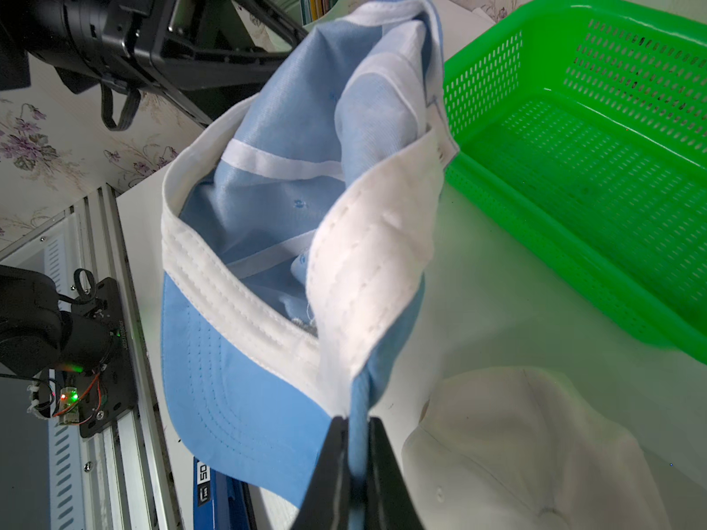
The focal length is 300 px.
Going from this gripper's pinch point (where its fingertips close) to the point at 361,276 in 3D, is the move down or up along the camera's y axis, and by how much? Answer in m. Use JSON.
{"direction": "up", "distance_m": 0.047}

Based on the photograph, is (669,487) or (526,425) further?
(669,487)

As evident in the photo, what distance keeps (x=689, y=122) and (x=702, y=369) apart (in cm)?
24.0

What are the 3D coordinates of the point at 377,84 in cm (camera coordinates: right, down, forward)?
(0.8, -5.9, 10.4)

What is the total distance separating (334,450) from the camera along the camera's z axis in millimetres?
78

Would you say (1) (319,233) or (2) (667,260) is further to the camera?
(2) (667,260)

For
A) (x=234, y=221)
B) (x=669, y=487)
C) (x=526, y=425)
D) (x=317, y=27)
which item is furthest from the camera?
(x=669, y=487)

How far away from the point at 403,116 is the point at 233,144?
0.084 metres

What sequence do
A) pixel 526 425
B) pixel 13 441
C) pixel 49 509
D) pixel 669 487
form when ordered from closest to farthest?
pixel 526 425, pixel 669 487, pixel 49 509, pixel 13 441

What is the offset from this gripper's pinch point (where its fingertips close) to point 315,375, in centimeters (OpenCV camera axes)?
(-1.6, -0.7, 2.8)

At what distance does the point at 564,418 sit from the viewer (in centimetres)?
18.3

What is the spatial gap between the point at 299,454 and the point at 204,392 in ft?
0.206

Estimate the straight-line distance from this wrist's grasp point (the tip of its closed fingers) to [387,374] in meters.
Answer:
0.029

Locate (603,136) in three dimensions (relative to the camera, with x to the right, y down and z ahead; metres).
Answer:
(0.311, -0.150, 0.372)

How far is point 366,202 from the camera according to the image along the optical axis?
0.082 meters

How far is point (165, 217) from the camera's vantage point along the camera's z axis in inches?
5.40

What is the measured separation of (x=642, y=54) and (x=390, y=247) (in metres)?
0.441

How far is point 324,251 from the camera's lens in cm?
8.4

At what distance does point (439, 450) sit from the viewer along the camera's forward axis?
210mm

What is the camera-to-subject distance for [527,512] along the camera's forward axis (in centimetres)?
15.5

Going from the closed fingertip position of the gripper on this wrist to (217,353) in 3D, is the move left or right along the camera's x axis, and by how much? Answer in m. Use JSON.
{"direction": "left", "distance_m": 0.074}

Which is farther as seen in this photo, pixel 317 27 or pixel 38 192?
pixel 38 192

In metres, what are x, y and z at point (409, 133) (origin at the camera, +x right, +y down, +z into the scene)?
(0.018, -0.039, 0.095)

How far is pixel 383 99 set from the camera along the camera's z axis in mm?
101

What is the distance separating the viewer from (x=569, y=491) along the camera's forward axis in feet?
0.508

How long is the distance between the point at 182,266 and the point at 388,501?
12.6 cm

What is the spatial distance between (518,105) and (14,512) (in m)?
0.793
